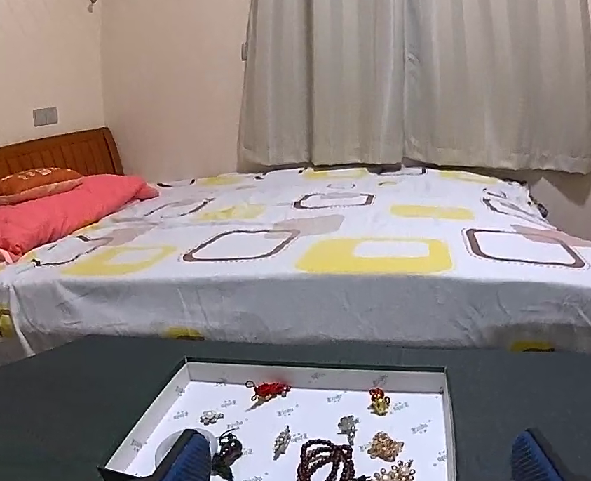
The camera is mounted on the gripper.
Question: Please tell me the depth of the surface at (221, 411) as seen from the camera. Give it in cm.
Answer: Roughly 47.0 cm

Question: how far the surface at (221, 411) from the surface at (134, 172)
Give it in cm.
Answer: Roughly 219.1 cm

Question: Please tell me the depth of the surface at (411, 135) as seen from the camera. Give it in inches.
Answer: Roughly 75.2 in

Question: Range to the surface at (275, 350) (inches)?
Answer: Roughly 25.5 in

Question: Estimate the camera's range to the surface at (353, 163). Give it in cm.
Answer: Roughly 200.8 cm

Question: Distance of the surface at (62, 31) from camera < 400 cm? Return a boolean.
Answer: True

